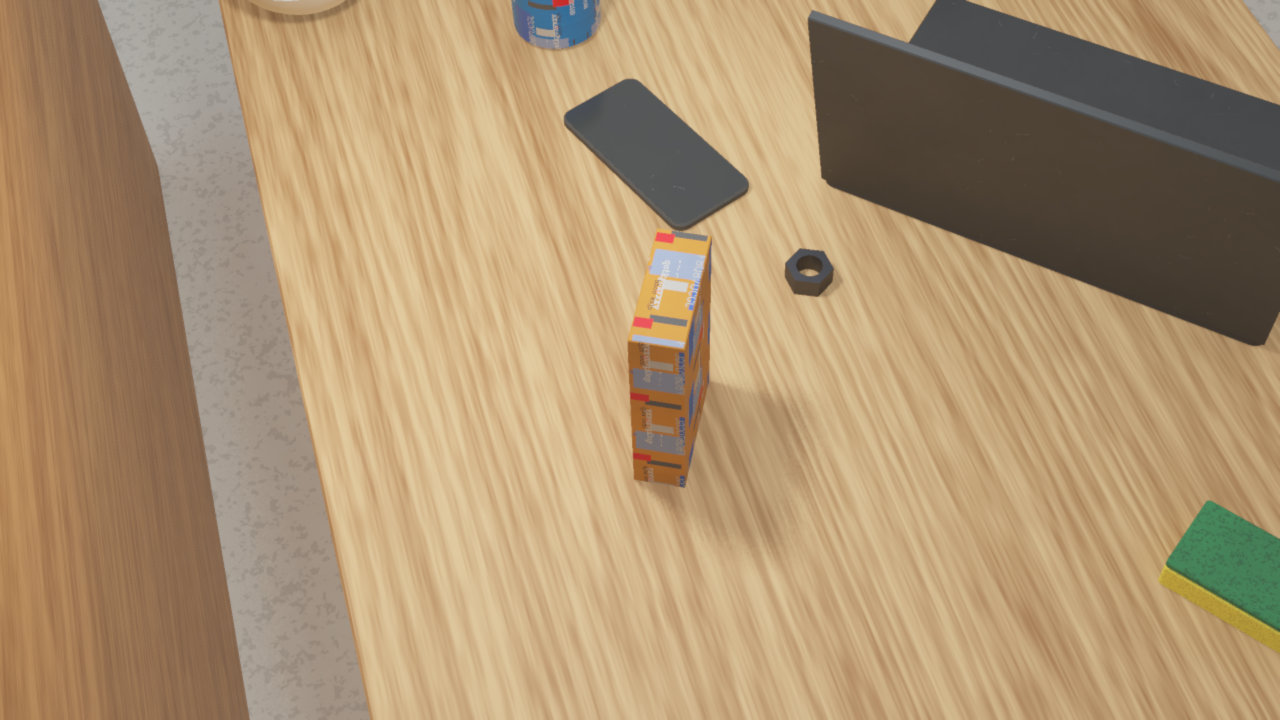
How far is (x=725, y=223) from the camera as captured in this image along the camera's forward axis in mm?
1351

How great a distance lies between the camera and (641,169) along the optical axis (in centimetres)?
137.6

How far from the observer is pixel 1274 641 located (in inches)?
43.86

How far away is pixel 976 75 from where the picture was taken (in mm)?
1130

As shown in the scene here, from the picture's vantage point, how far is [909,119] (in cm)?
121.9

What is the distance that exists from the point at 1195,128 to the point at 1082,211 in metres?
0.23

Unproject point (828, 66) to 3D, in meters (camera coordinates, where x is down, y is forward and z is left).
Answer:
(-0.206, 1.209, -0.132)

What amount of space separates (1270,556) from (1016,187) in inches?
12.11

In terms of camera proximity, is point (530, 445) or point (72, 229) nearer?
point (530, 445)

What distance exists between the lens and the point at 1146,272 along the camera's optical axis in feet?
4.09

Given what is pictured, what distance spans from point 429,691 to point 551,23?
0.59 m

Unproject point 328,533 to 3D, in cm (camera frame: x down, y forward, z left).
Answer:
(19.5, 193.2, 34.9)

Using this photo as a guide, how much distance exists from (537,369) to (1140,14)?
0.63 m

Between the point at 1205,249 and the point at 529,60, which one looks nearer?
the point at 1205,249

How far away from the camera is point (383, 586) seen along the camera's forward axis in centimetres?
116.6

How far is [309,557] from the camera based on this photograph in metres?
1.91

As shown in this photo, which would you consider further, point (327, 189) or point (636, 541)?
point (327, 189)
